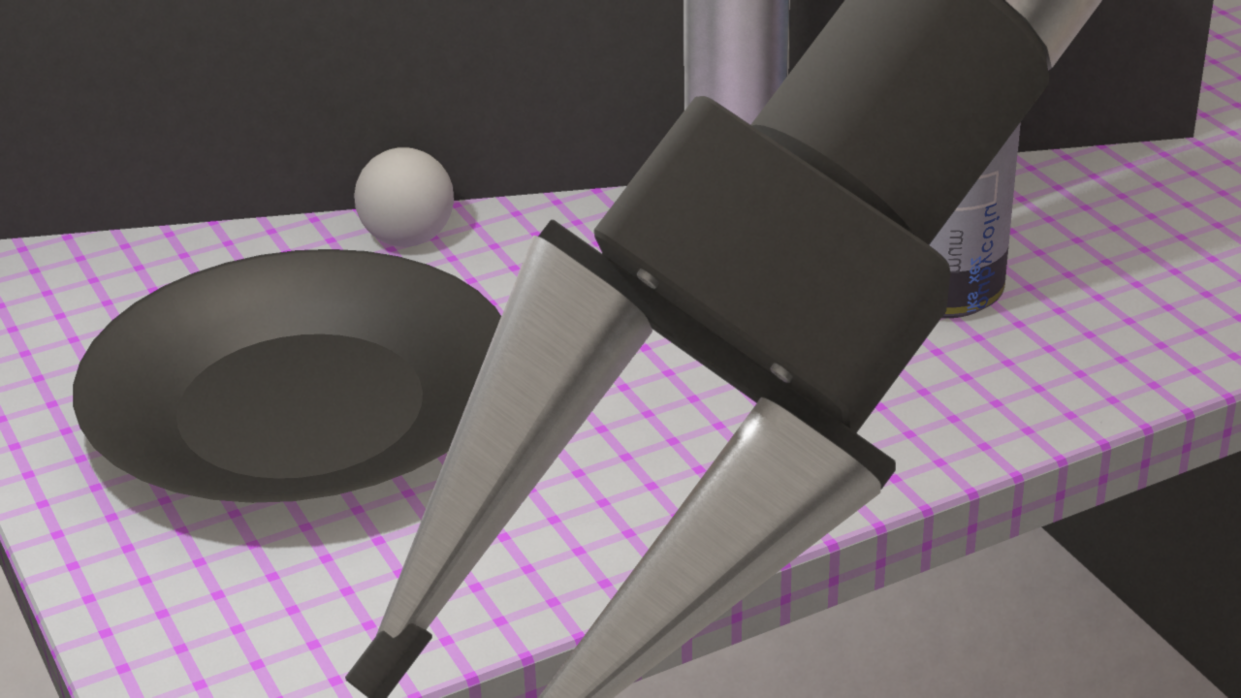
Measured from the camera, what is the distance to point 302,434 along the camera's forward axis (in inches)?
32.46

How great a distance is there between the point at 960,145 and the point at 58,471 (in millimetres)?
475

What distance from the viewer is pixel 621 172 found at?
977 millimetres

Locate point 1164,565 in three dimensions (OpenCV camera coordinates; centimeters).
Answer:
(50.2, 20.0, 198.8)

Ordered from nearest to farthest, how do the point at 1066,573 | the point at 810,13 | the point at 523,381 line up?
the point at 523,381 → the point at 810,13 → the point at 1066,573

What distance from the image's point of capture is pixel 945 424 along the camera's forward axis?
2.715ft

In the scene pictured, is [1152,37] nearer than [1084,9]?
No

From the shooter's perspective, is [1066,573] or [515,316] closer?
[515,316]

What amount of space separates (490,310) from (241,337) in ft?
0.340

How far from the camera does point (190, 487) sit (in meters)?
0.774

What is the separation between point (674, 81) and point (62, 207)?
10.84 inches

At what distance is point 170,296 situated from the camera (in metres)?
0.877

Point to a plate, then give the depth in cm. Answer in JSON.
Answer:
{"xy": [286, 375], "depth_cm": 85.7}

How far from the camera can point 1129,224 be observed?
0.945 metres

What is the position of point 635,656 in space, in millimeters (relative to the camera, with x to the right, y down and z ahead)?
(3, 62, 434)

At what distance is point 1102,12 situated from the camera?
0.963 m

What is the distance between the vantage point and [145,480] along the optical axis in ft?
2.540

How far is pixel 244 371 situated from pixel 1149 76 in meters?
0.432
